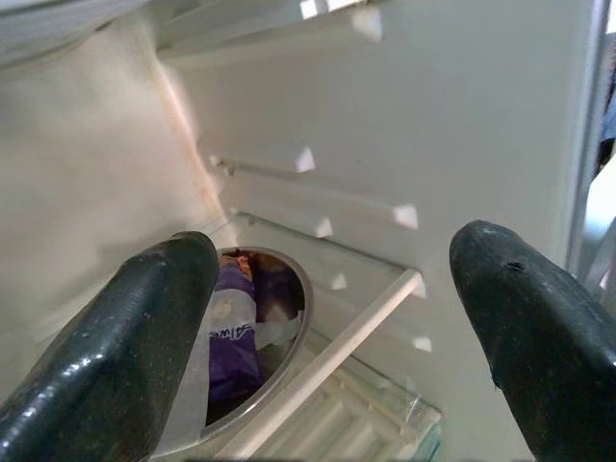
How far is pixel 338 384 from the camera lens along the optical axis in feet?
1.354

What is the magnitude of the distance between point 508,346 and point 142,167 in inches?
15.83

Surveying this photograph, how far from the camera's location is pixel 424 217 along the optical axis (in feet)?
0.812

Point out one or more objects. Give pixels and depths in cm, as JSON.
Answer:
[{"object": "purple packet", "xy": [234, 336], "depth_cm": 23.7}, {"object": "round metal-rimmed dish", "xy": [275, 336], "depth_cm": 23.8}]

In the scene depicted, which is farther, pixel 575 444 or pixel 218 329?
pixel 218 329

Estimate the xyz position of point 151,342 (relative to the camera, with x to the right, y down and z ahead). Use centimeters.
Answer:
(-2.6, 1.9, 6.5)

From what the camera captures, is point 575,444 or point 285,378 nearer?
point 575,444

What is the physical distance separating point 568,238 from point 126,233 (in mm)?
388

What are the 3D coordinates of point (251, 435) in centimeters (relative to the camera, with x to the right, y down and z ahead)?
(-2.8, 10.1, 19.2)

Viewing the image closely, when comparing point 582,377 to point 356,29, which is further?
point 356,29

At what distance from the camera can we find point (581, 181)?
6.89 inches

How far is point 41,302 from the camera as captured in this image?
370 millimetres

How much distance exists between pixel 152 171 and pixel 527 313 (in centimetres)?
40.8

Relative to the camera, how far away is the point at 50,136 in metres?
0.352

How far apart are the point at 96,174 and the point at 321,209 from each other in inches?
8.98

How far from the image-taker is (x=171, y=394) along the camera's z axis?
0.077 metres

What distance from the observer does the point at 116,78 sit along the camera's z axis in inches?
14.61

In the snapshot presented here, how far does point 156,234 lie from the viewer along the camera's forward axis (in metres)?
0.435
